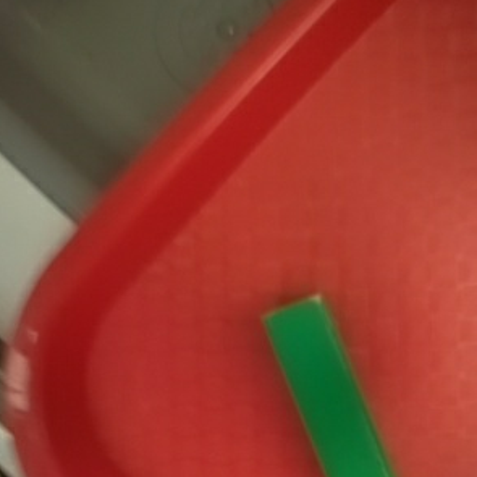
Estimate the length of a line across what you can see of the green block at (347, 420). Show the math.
Actual size: about 1.6 cm
Edges: (311, 435), (370, 412)
Size in the image = sqrt((370 - 311)^2 + (435 - 412)^2) = 63 px
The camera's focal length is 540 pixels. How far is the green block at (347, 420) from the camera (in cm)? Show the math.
Depth = focal length * actual size / size in the image = 540 * 1.6 / 63 = 13.7 cm
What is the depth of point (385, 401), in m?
0.160
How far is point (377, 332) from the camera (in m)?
0.159
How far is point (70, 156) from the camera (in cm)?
17.8
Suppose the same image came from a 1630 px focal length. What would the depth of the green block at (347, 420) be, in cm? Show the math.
Depth = focal length * actual size / size in the image = 1630 * 1.6 / 63 = 41.4 cm
